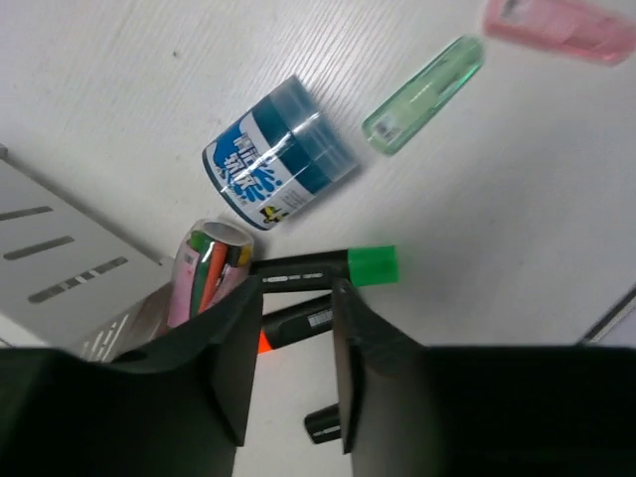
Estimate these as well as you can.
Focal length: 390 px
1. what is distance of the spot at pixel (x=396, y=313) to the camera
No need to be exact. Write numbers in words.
Twenty-eight centimetres.
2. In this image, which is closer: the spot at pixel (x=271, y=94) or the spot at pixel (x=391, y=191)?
The spot at pixel (x=271, y=94).
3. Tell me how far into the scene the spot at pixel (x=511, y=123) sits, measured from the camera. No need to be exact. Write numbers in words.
Twenty-four centimetres.
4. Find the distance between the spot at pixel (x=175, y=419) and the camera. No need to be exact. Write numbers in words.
Seven centimetres.
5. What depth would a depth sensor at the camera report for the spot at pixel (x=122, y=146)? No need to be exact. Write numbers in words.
Twenty-eight centimetres.
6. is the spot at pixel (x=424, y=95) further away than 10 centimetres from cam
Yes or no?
Yes.
